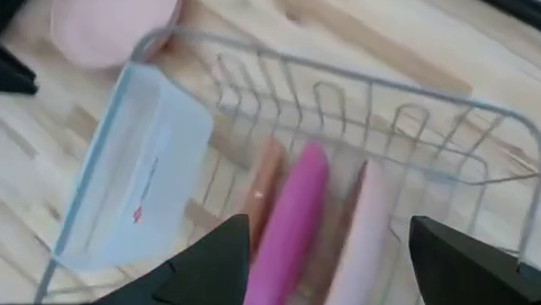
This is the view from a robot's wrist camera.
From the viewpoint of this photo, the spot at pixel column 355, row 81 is 447 mm away.
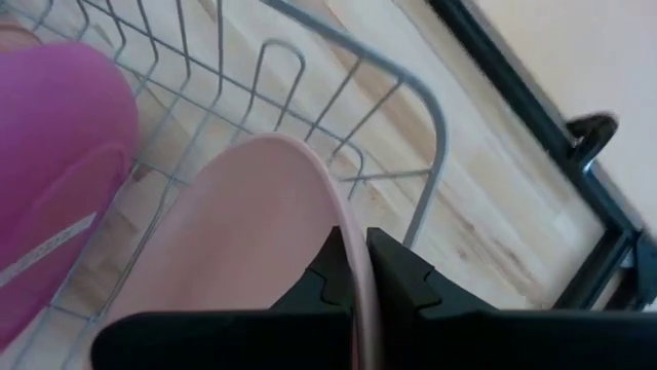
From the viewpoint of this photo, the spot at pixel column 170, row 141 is 282 mm away.
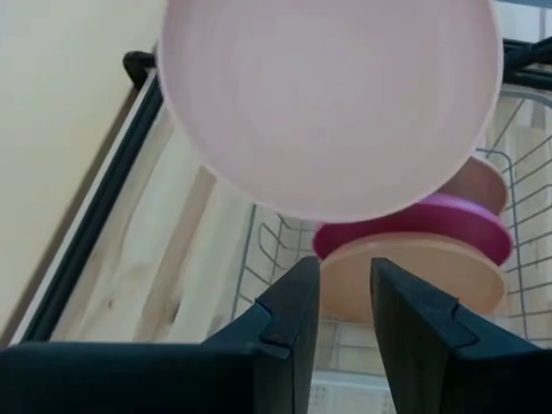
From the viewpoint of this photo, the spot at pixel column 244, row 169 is 217 mm away.
